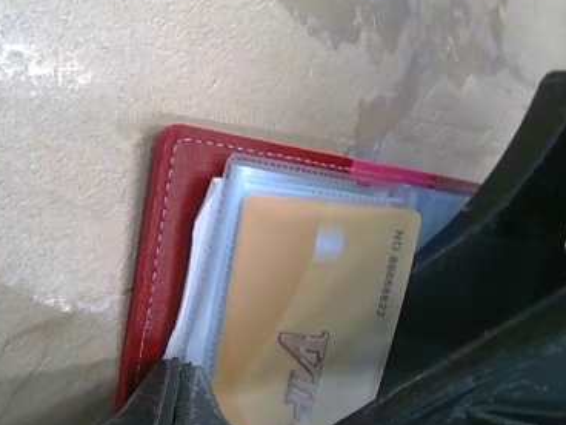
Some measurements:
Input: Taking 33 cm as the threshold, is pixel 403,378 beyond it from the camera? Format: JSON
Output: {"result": false}
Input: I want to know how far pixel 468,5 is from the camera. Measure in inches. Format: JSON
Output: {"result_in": 9.0}
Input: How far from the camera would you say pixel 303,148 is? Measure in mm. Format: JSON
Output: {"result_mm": 174}
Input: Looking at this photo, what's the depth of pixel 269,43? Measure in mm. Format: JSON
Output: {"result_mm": 159}
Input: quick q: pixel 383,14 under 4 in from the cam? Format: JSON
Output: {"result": false}
